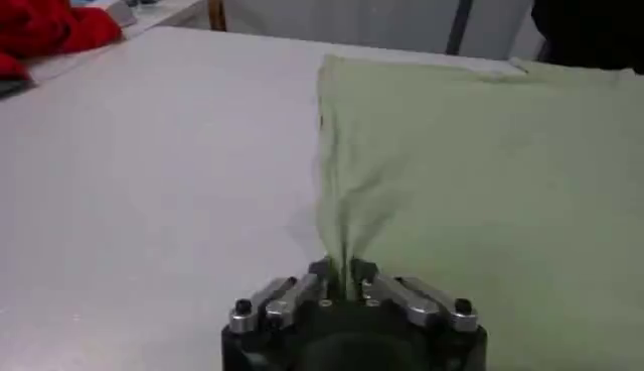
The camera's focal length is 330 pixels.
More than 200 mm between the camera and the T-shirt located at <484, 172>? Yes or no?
yes
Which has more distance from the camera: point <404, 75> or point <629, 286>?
Between point <404, 75> and point <629, 286>, the one that lies farther from the camera is point <404, 75>.
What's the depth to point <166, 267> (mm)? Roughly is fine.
Along the camera's viewing axis, point <166, 267> is 227 mm out.
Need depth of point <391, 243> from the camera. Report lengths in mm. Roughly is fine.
The estimated depth of point <391, 243> from the camera is 240 mm.
